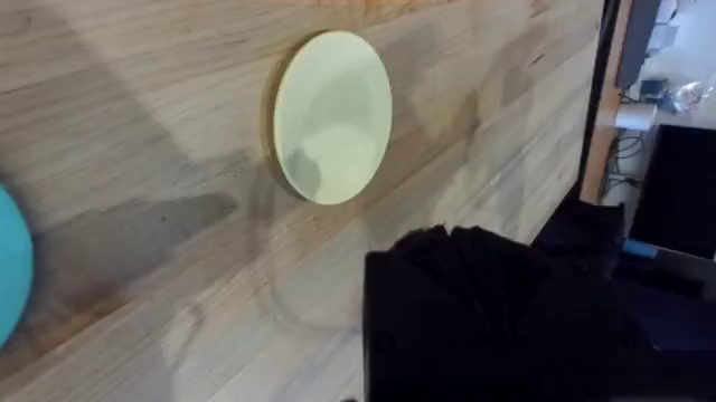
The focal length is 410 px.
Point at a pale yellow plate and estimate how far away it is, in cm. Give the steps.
Position in the image: (333, 99)
Edge pixels: (332, 31), (332, 203)
Size in pixels = 203 - 31 = 172 px
Actual size ≈ 11.3 cm
Depth = focal length × actual size / size in pixels = 410 × 11.3 / 172 = 26.9 cm
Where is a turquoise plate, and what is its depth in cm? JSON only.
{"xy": [16, 243], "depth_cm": 15.4}
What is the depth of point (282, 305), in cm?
28.5
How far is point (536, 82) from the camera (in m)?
0.57
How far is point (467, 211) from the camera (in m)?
0.50
